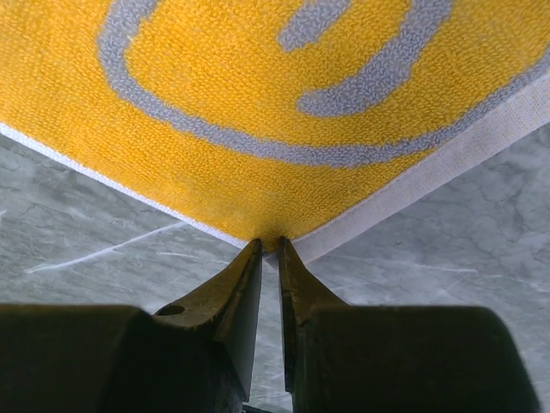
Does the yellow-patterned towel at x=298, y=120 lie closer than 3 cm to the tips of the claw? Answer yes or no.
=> No.
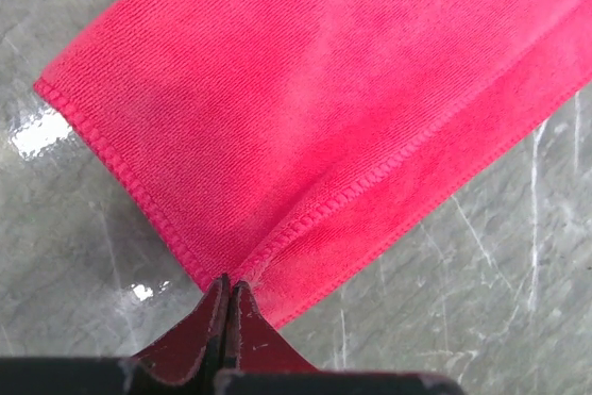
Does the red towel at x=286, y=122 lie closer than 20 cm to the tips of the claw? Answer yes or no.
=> Yes.
